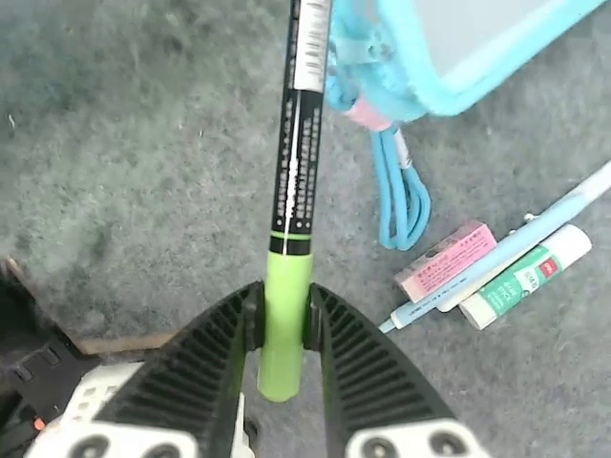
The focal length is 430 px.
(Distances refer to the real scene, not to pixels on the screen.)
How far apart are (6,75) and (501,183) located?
0.269 meters

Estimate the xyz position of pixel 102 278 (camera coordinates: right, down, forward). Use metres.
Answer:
(-0.114, 0.026, 0.232)

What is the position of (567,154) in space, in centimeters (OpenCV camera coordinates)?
(15.1, -4.5, 26.0)

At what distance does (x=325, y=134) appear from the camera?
0.236 m

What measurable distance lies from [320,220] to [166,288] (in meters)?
0.093

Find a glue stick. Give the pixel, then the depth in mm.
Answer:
(524, 276), 250 mm

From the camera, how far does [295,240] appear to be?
124mm

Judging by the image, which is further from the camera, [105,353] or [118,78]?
[105,353]

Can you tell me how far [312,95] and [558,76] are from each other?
0.660ft

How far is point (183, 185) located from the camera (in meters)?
0.230

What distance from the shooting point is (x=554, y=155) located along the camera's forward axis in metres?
0.258

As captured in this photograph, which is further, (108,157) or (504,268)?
(504,268)

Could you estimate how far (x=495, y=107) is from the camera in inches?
9.75

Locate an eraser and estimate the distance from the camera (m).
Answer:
[444,260], 0.244 m

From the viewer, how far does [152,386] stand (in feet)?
0.287

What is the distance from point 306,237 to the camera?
0.125 meters

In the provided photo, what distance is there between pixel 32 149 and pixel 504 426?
32.4 centimetres

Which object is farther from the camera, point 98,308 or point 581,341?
point 581,341

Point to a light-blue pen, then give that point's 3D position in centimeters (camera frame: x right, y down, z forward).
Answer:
(516, 243), at (11.7, 0.8, 25.2)

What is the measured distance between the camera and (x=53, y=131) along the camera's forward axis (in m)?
0.215

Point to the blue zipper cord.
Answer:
[401, 200]
